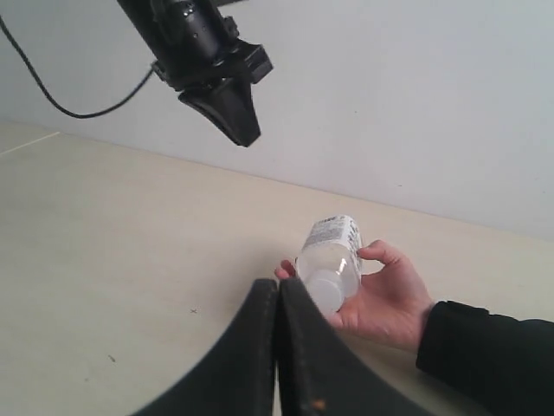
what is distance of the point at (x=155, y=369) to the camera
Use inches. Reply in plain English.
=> It's about 18.5 in away.
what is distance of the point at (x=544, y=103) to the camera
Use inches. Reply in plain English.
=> It's about 24.3 in away.
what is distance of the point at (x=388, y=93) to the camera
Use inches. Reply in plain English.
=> It's about 28.0 in away.
